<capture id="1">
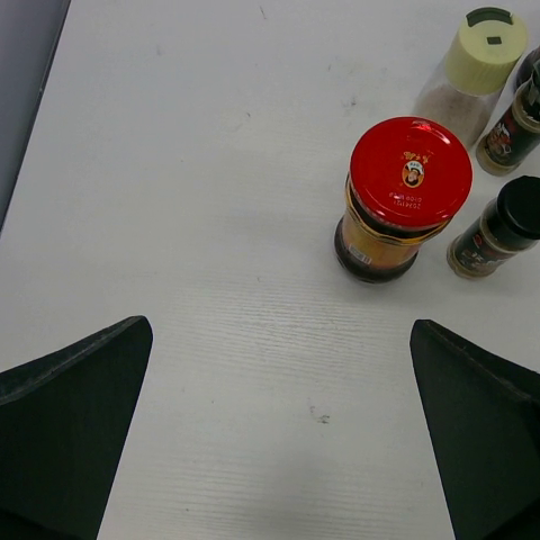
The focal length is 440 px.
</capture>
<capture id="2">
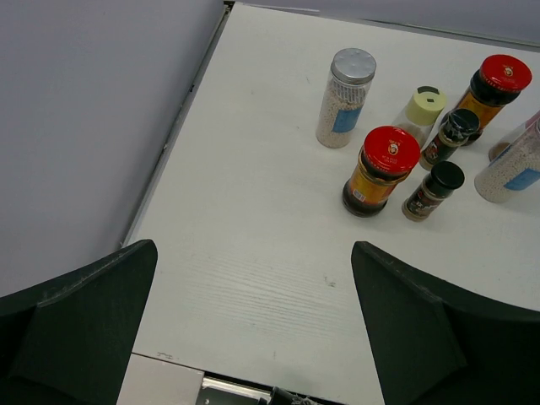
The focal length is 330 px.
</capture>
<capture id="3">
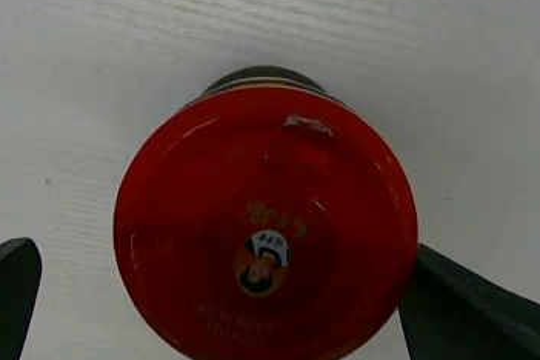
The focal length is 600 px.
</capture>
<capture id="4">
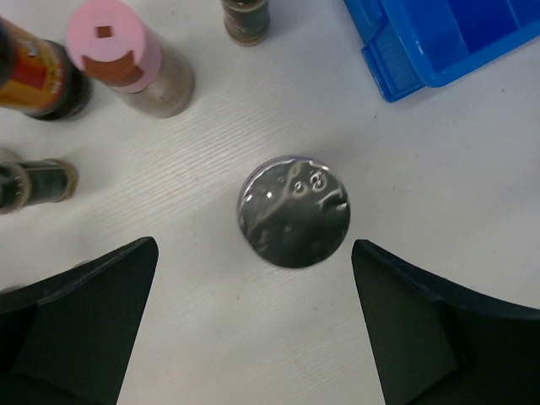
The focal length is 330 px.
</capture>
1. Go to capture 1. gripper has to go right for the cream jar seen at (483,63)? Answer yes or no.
yes
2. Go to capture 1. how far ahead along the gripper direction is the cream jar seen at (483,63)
Close to 206 millimeters.
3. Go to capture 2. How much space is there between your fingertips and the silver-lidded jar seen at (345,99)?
Distance is 354 millimeters.
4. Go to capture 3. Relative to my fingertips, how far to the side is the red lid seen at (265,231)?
Should be 11 millimeters to the right.
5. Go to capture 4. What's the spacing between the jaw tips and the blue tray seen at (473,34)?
approx 278 millimeters
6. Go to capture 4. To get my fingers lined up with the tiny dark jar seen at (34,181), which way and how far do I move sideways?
169 millimeters to the left, more or less.
